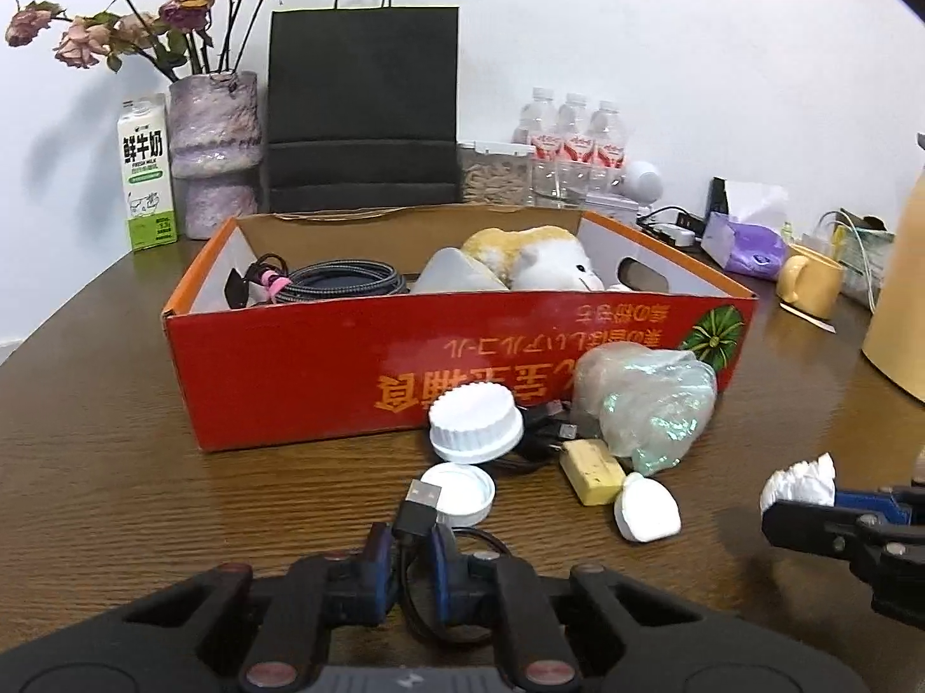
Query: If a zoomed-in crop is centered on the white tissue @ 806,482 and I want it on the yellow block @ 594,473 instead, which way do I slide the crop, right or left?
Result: left
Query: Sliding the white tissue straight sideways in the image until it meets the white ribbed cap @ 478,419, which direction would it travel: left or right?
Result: left
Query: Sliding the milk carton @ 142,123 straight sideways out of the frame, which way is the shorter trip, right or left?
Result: left
